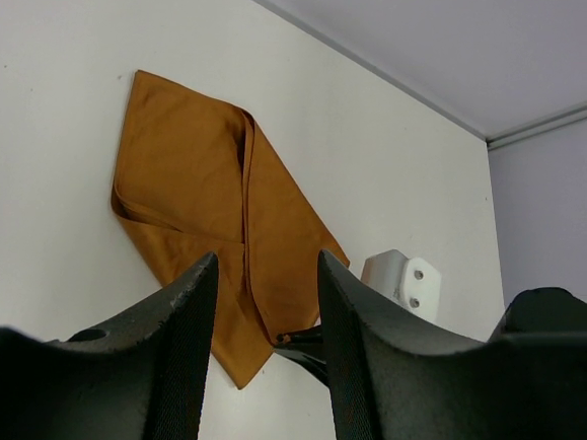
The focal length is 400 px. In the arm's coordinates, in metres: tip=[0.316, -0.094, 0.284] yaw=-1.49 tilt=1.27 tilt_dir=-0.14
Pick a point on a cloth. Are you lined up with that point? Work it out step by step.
Cloth: at (203, 184)
Where the gripper would land if lowered straight down: (98, 304)
Error right in the picture ≈ 0.095 m
Error up in the picture ≈ 0.137 m
Picture right, in the arm's axes = (cos(yaw), sin(yaw)) = (cos(-1.49), sin(-1.49)) = (0.081, -0.997)
Picture up, in the arm's axes = (-sin(yaw), cos(yaw)) = (0.997, 0.081)
Move = error right * picture right + error up * picture up = 0.095 * (0.081, -0.997) + 0.137 * (0.997, 0.081) = (0.144, -0.084) m
New position = tip + move = (0.316, -0.094) + (0.144, -0.084) = (0.460, -0.178) m
Distance to move = sqrt(0.144^2 + (-0.084)^2) = 0.167 m
Lined up (within 0.02 m)? 0.167 >= 0.02, so no
